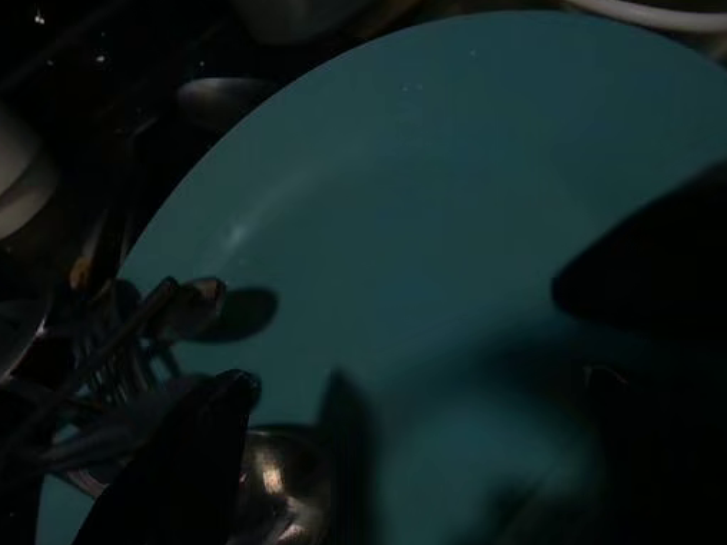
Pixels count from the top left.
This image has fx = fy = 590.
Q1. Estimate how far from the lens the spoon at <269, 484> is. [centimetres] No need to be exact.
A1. approximately 13 centimetres

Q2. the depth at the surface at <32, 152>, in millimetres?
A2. approximately 355 millimetres

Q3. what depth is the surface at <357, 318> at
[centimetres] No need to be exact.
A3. approximately 16 centimetres

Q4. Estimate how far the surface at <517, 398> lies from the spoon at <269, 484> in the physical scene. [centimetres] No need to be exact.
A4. approximately 6 centimetres

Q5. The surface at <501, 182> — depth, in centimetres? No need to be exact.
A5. approximately 15 centimetres

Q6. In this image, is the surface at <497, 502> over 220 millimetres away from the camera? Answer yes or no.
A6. no

